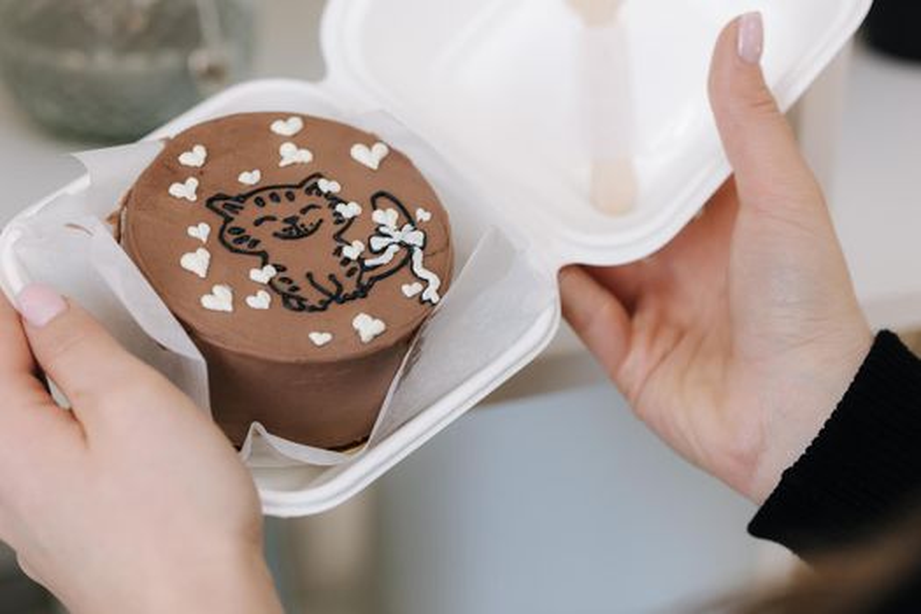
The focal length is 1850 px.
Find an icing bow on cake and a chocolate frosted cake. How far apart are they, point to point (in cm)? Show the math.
Icing bow on cake: at (399, 242), depth ≈ 56.9 cm
Chocolate frosted cake: at (290, 267), depth ≈ 55.6 cm
Difference across the image ≈ 3.3 cm
Depth difference = 56.9 - 55.6 = 1.3 cm
Distance = sqrt(difference across the image^2 + depth difference^2) = sqrt(3.3^2 + 1.3^2) = 3.5 cm
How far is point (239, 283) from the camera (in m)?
0.548
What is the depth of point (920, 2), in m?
0.810
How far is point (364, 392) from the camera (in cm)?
56.0
